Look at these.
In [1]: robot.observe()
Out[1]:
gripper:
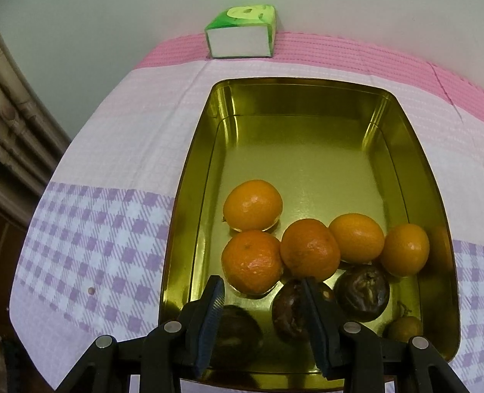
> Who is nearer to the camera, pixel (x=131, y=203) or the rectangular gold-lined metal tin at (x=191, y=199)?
The rectangular gold-lined metal tin at (x=191, y=199).
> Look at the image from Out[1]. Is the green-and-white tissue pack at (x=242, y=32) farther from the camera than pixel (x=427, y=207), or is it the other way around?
The green-and-white tissue pack at (x=242, y=32).
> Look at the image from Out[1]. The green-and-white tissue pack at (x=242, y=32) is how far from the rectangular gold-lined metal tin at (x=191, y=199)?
About 0.276 m.
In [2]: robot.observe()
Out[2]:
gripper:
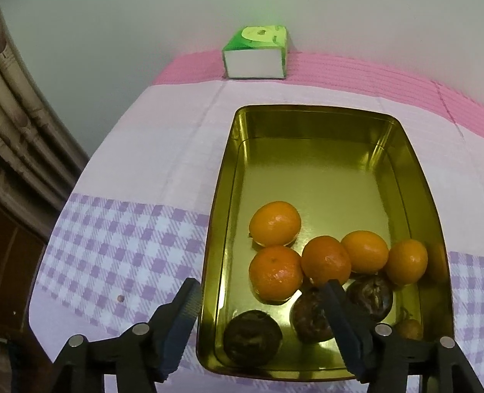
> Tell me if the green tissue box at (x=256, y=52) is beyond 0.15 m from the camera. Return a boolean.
True
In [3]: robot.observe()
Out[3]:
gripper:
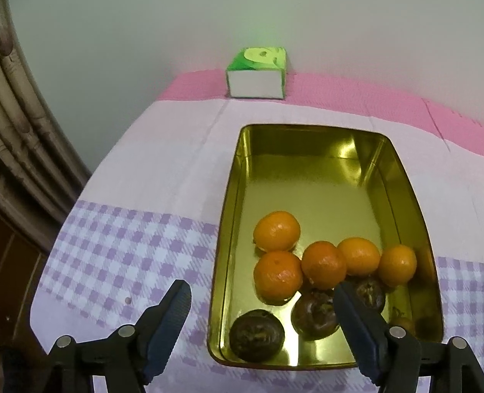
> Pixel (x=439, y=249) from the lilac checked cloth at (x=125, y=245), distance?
About 0.351 m.
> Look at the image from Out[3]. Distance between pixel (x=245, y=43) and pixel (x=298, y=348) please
About 0.526 m.
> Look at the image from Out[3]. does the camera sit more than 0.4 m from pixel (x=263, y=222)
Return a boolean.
False
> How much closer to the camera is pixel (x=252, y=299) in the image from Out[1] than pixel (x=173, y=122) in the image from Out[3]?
0.220 m.
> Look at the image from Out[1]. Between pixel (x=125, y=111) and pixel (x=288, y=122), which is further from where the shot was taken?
Pixel (x=125, y=111).
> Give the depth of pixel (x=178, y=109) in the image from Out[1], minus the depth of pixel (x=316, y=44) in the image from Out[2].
-0.119 m.
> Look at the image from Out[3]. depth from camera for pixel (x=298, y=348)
About 0.157 m.
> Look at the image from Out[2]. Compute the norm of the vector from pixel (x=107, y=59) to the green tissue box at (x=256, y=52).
About 0.460 m.
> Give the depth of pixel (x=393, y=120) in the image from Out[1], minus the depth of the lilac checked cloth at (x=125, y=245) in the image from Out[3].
-0.051 m.
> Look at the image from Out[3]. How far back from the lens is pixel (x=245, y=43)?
About 0.427 m.
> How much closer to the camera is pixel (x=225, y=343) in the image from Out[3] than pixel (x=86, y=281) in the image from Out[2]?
0.035 m.
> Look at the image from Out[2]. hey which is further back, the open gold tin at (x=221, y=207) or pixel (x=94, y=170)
Pixel (x=94, y=170).
